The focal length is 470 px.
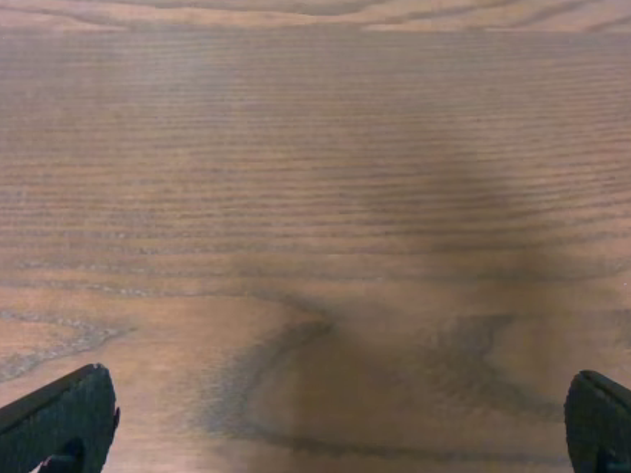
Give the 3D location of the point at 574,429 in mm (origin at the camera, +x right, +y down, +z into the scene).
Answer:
(52, 38, 90)

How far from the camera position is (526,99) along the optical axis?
9.93 inches

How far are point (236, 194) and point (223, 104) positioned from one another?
58mm

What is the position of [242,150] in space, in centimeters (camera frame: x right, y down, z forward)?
(-3.6, -4.3, 23.2)

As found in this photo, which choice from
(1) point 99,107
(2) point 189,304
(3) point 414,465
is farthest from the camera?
(1) point 99,107

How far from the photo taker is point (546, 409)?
0.176 meters

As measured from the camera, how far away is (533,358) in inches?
7.29

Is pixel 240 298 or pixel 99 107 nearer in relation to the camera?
pixel 240 298

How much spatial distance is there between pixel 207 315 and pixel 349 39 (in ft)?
0.590

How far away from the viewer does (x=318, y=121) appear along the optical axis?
24.2cm

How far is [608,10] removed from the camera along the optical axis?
290 mm

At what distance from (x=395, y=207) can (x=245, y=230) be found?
0.071 m

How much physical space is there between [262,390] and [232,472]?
2.9 cm

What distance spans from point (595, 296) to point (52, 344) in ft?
0.743

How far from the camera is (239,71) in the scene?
0.258m

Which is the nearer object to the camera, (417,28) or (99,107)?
(99,107)

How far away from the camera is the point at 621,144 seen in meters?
0.238

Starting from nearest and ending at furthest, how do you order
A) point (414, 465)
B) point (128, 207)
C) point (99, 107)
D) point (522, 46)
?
point (414, 465), point (128, 207), point (99, 107), point (522, 46)

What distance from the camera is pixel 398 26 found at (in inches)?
10.97

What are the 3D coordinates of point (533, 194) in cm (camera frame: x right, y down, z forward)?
(10.7, -2.0, 22.3)

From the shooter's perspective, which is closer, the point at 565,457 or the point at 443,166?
the point at 565,457

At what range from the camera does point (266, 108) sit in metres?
0.246

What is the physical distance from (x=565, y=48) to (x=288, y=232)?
8.13 inches
